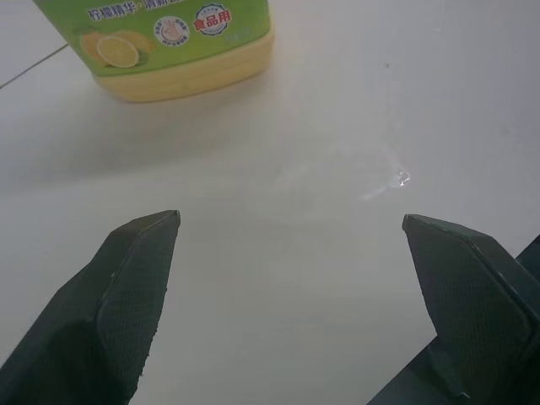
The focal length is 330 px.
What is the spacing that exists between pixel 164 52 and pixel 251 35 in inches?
2.38

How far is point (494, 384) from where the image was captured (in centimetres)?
6.1

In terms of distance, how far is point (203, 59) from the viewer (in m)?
0.234

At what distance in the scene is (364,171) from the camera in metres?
0.225

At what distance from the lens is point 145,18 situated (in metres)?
0.202

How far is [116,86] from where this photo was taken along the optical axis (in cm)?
25.4

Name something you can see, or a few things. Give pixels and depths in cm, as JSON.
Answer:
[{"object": "yellow bottle", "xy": [170, 51], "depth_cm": 22.5}]

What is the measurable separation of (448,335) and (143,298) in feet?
0.229

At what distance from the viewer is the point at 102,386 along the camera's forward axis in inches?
2.32

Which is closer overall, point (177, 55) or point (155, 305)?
point (155, 305)

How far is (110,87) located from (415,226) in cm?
25.2

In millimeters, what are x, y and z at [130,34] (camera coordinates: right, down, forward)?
(-90, -110, 212)

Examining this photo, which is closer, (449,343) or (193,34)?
(449,343)

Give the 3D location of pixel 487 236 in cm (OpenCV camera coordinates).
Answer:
(4.8, 0.7, 7.2)

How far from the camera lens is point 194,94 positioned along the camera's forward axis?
27.2cm

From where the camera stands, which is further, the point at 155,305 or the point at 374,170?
the point at 374,170

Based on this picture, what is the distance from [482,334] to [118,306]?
0.071 meters

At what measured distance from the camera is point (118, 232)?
74 millimetres
